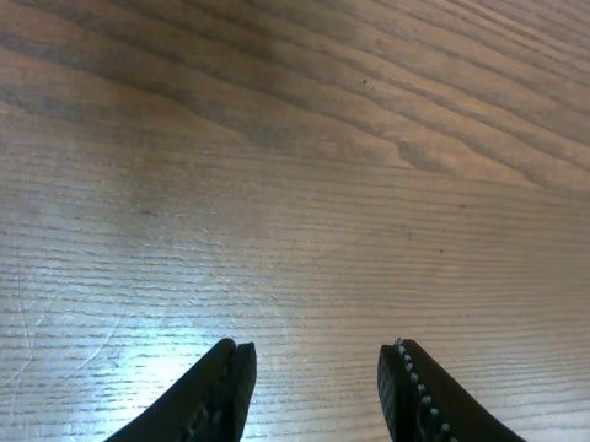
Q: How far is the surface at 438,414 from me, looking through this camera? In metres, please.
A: 0.063 metres.
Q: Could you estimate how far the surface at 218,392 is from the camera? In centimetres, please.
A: 7.3 centimetres.
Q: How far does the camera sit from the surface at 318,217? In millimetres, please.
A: 196 millimetres.
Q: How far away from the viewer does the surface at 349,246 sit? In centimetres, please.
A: 20.4 centimetres.
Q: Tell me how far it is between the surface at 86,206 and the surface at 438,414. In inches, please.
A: 5.9 inches.
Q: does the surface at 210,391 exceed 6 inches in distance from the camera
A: No.
